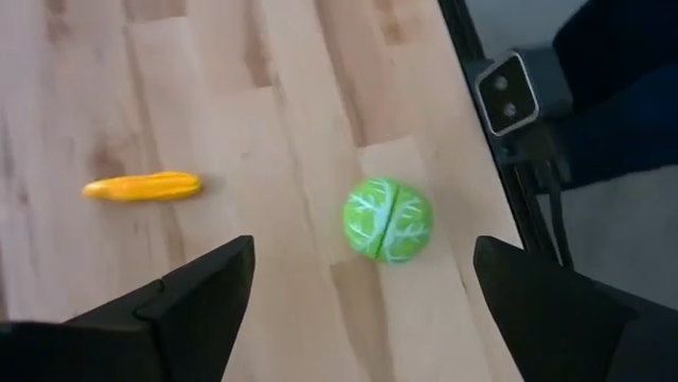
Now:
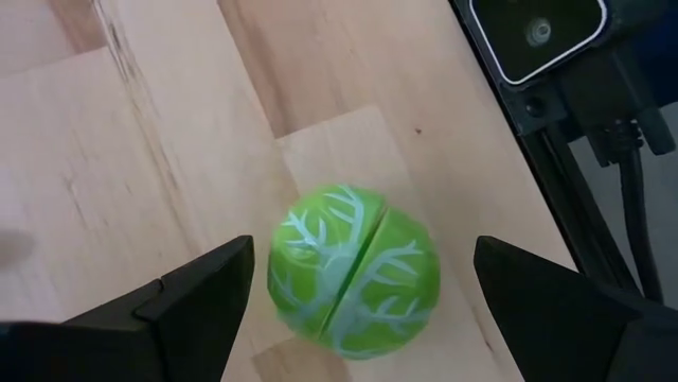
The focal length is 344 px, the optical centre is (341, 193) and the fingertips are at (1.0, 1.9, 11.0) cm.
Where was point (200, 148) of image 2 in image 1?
[314, 147]
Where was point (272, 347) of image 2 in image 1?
[340, 261]
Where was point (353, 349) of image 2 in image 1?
[396, 255]
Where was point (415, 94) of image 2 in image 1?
[437, 133]
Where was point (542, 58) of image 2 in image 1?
[509, 123]
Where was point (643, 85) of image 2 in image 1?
[560, 146]
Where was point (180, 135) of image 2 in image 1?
[304, 138]
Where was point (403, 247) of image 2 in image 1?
[412, 200]
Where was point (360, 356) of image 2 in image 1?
[400, 259]
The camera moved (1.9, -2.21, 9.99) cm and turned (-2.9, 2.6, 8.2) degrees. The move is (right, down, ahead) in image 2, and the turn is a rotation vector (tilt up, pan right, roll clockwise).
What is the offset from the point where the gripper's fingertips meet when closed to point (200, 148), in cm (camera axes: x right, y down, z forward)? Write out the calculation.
Same point in image 1: (314, 147)
Lens distortion: small
With the camera's turn undone = (314, 147) rotated by (2.9, -2.6, -8.2) degrees = (290, 134)
Disparity in x = 290 − 200 = 90 px
Pixels from centre = 290 − 341 = -51 px
Depth = (focal length × move right − pixels from centre × move ahead) / disparity = (344 × 1.9 − (-51) × 9.99) / 90 = (653.6 − (-509.49)) / 90 = 1163.09 / 90 = 12.9 cm
Right of the camera = (x − centre x) × depth / focal length = (200 − 341) × 12.9 / 344 = -5.3 cm
Down from the camera = (y − centre y) × depth / focal length = (148 − 193) × 12.9 / 344 = -1.7 cm
From the fingertips = (right, down, depth) − fingertips = (-5.3, -1.7, 12.9) − (1.0, 1.9, 11.0) = (-6.3, -3.6, 1.9) cm
If I closed now, would that point be between the fingertips? no
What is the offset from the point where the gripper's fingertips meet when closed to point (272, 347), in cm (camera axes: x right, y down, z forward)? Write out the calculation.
Same point in image 1: (340, 261)
Lens distortion: small
With the camera's turn undone = (340, 261) rotated by (2.9, -2.6, -8.2) degrees = (333, 244)
Disparity in y = 244 − 347 = -103 px
Pixels from centre = 244 − 193 = 51 px
Depth = (focal length × move down − pixels from centre × move ahead) / disparity = (344 × (-2.21) − 51 × 9.99) / (-103) = (-760.24 − 509.49) / (-103) = -1269.73 / (-103) = 12.3 cm
Right of the camera = (x − centre x) × depth / focal length = (272 − 341) × 12.3 / 344 = -2.5 cm
Down from the camera = (y − centre y) × depth / focal length = (347 − 193) × 12.3 / 344 = 5.5 cm
From the fingertips = (right, down, depth) − fingertips = (-2.5, 5.5, 12.3) − (1.0, 1.9, 11.0) = (-3.5, 3.6, 1.3) cm
If I closed now, would that point be between the fingertips? no
